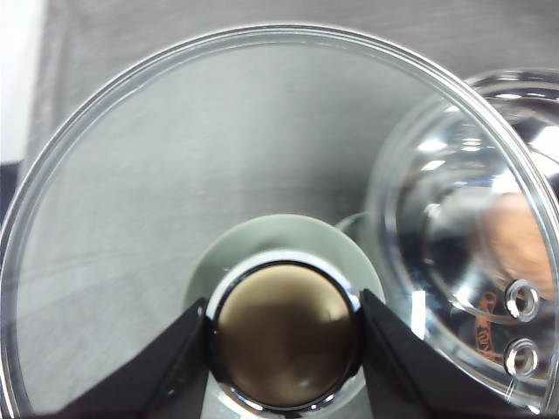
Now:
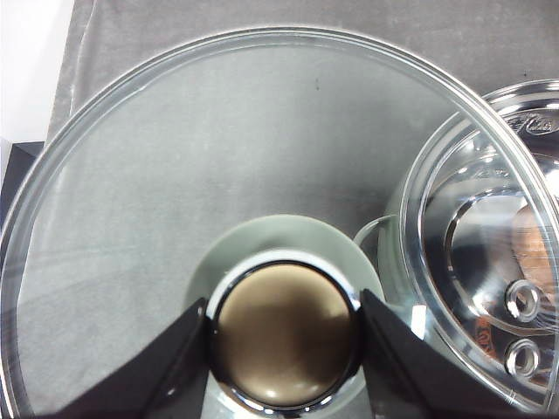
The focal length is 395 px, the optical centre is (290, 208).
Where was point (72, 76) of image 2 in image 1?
[44, 95]
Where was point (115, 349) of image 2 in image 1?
[102, 366]
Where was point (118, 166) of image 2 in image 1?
[95, 182]
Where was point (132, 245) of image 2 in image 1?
[113, 261]
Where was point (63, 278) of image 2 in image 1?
[46, 299]
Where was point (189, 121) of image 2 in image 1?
[164, 133]
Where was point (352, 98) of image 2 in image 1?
[324, 99]
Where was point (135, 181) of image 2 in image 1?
[113, 196]
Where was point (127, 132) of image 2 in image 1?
[103, 147]
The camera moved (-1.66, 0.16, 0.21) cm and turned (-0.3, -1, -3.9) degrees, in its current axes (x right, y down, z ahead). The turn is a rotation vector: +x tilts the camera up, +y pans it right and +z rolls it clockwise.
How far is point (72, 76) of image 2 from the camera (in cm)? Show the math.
In image 1: (44, 95)
Lens distortion: small
With the camera's turn undone = (44, 95) rotated by (0.3, 1, 3.9) degrees = (61, 78)
Parallax in x = 61 − 72 = -11 px
Pixels from centre = 61 − 290 = -229 px
Depth = (focal length × move right − pixels from centre × move ahead) ÷ parallax = (395 × (-1.66) − (-229) × 0.21) ÷ (-11) = (-655.7 − (-48.09)) ÷ (-11) = -607.61 ÷ (-11) = 55.2 cm
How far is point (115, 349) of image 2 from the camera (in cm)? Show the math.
In image 1: (102, 366)
Lens distortion: small
With the camera's turn undone = (102, 366) rotated by (0.3, 1, 3.9) degrees = (101, 350)
Parallax in x = 101 − 115 = -14 px
Pixels from centre = 101 − 290 = -189 px
Depth = (focal length × move right − pixels from centre × move ahead) ÷ parallax = (395 × (-1.66) − (-189) × 0.21) ÷ (-14) = (-655.7 − (-39.69)) ÷ (-14) = -616.01 ÷ (-14) = 44.0 cm
